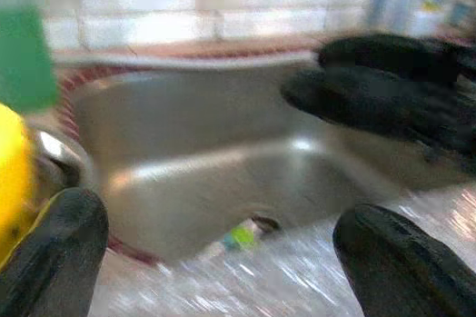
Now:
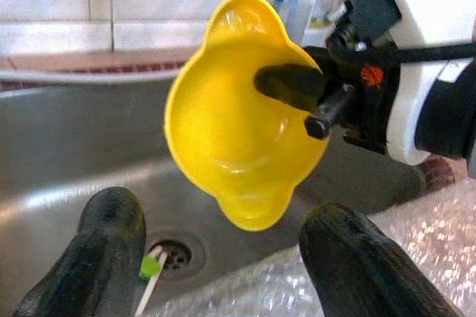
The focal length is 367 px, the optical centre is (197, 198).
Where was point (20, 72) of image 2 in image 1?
[140, 58]
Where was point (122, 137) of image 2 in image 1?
[222, 118]
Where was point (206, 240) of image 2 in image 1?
[297, 218]
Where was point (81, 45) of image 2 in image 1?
[190, 33]
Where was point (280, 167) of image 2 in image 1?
moved
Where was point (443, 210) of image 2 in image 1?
out of view
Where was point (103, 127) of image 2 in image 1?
[206, 108]
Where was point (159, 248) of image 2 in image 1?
[252, 221]
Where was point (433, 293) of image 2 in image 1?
on the gripper
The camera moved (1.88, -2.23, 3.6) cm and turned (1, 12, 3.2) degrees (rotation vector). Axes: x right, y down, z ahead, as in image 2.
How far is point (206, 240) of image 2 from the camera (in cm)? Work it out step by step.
In image 1: (297, 218)
Lens distortion: small
Corrected for the turn = (297, 218) rotated by (-1, -12, -3.2) degrees = (219, 220)
Parallax in y = 220 - 240 = -20 px
Pixels from centre = 220 - 198 = 22 px
Depth = (focal length * move down - pixels from centre * move ahead) / parallax = (367 * (-2.23) - 22 * 3.6) / (-20) = (-818.41 - 79.2) / (-20) = -897.61 / (-20) = 44.9 cm
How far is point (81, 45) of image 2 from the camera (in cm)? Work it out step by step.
In image 1: (190, 33)
Lens distortion: small
Corrected for the turn = (190, 33) rotated by (-1, -12, -3.2) degrees = (103, 39)
Parallax in x = 103 - 81 = 22 px
Pixels from centre = 103 - 197 = -94 px
Depth = (focal length * move right - pixels from centre * move ahead) / parallax = (367 * 1.88 - (-94) * 3.6) / 22 = (689.96 - (-338.4)) / 22 = 1028.36 / 22 = 46.7 cm
